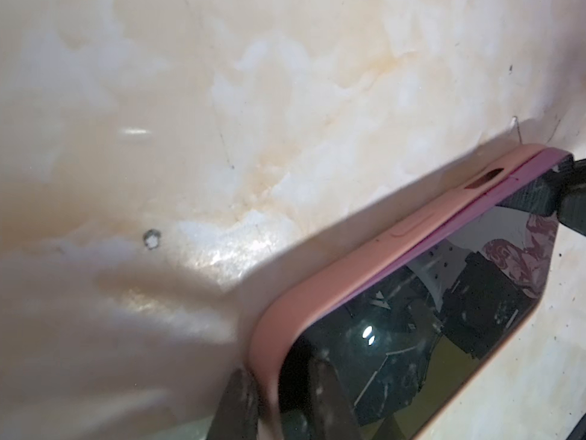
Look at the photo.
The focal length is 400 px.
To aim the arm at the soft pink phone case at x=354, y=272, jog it 0.8 inches to the right and 0.7 inches up.
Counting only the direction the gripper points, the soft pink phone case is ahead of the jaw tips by 0.7 inches.
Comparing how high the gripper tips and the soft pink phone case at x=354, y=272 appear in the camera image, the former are lower.
